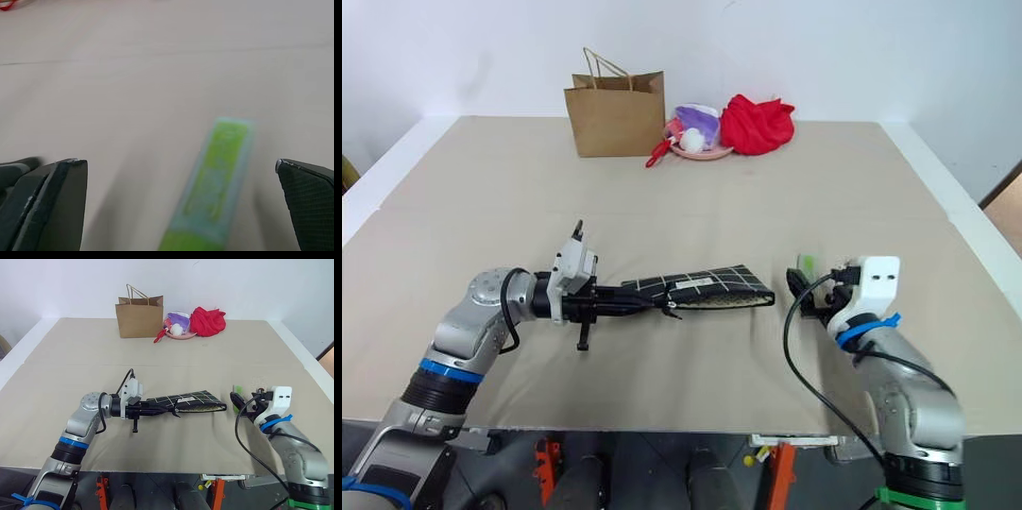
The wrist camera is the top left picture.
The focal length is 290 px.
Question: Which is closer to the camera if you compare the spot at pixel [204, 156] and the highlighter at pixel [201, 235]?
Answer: Of the two, the spot at pixel [204, 156] and the highlighter at pixel [201, 235], the one nearest the camera is the highlighter at pixel [201, 235].

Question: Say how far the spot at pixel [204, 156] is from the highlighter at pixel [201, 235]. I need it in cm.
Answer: The estimated distance from the highlighter at pixel [201, 235] to the spot at pixel [204, 156] is 4.3 centimeters.

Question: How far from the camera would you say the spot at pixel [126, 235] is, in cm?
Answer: The spot at pixel [126, 235] lies at roughly 12.6 centimeters from the camera.

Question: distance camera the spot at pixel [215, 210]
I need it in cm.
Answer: The depth of the spot at pixel [215, 210] is 12.1 centimeters.

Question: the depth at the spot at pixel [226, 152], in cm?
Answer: The z-distance from the camera to the spot at pixel [226, 152] is 14.6 centimeters.

